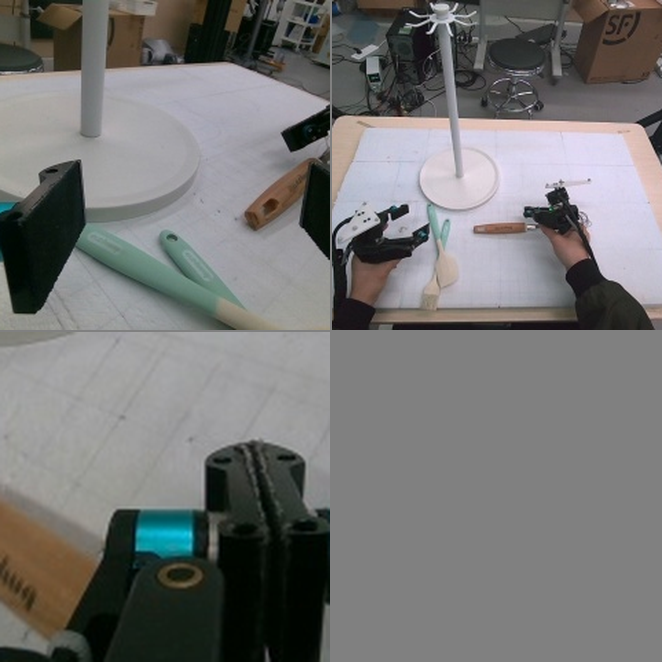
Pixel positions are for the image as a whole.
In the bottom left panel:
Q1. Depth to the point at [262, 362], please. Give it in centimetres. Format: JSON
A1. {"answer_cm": 14.6}

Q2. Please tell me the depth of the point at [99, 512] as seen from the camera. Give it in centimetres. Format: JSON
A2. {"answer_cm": 15.0}

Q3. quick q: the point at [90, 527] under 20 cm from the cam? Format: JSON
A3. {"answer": true}

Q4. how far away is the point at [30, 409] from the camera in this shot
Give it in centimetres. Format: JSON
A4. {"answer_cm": 17.7}

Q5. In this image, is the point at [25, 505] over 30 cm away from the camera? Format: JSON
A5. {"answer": false}

